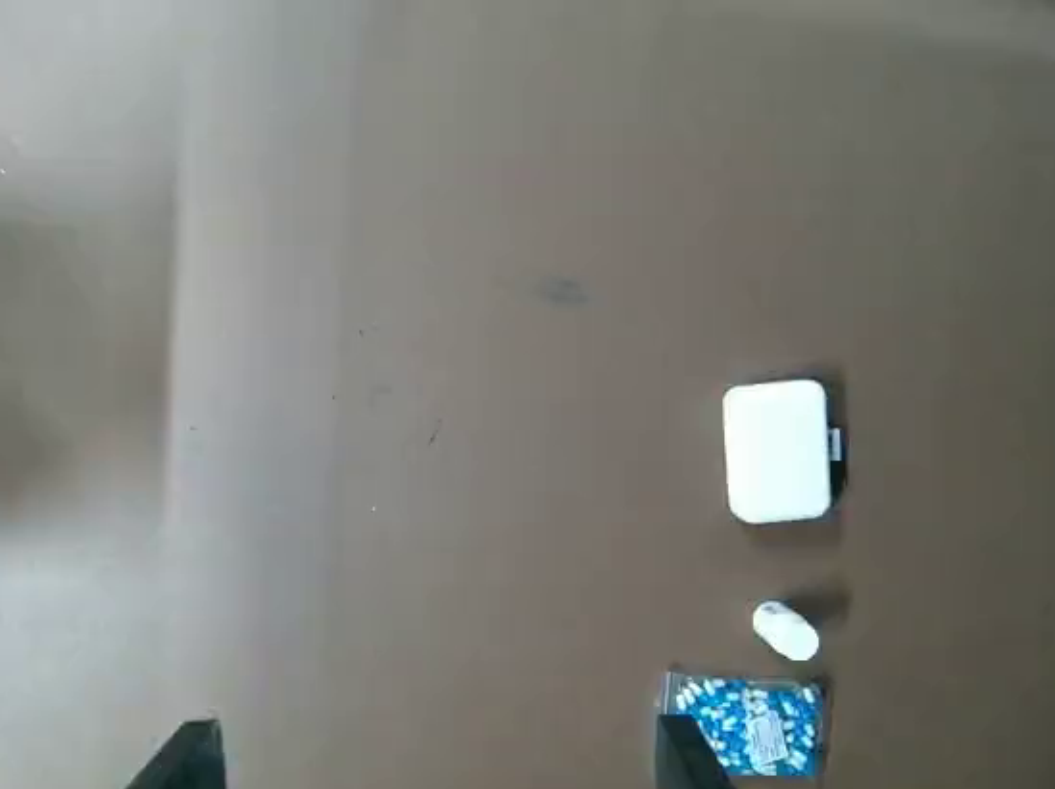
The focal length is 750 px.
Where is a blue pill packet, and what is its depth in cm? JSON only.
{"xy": [763, 724], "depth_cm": 62.2}
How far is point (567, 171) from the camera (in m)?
0.580
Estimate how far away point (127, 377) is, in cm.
58.8
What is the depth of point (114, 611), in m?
0.609
